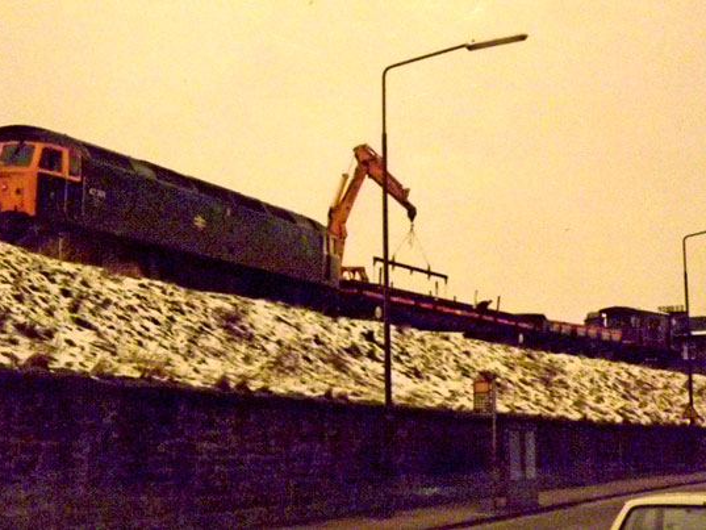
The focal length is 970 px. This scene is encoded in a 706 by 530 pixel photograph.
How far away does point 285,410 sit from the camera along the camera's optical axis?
21.5 m

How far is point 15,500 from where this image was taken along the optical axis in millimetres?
15424

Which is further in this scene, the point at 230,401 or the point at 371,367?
the point at 371,367

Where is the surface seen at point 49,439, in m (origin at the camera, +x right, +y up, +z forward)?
(-5.12, -2.95, 16.20)

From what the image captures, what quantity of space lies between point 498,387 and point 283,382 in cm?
1514

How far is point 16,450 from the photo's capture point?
15.6m

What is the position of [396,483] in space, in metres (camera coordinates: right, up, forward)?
(1.13, -5.71, 25.37)

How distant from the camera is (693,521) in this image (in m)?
6.86

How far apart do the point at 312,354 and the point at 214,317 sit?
11.3ft

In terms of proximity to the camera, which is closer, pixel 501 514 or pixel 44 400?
pixel 44 400

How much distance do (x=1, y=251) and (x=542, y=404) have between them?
73.3 feet

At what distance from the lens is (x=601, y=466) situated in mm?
36447

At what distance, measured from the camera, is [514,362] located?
43520 millimetres

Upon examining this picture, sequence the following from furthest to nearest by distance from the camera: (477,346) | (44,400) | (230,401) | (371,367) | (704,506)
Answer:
(477,346) → (371,367) → (230,401) → (44,400) → (704,506)

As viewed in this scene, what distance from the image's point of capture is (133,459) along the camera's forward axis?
702 inches

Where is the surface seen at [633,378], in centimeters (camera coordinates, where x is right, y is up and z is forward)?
(1509, -610, 5258)

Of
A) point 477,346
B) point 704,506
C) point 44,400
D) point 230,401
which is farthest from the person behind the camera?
point 477,346

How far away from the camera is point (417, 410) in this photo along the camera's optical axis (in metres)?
26.3

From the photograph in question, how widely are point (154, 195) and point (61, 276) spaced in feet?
16.5

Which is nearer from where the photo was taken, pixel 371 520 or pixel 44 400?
pixel 44 400

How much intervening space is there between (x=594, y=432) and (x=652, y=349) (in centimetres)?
2643

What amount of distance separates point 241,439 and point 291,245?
51.7ft

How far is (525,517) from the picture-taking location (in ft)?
77.3
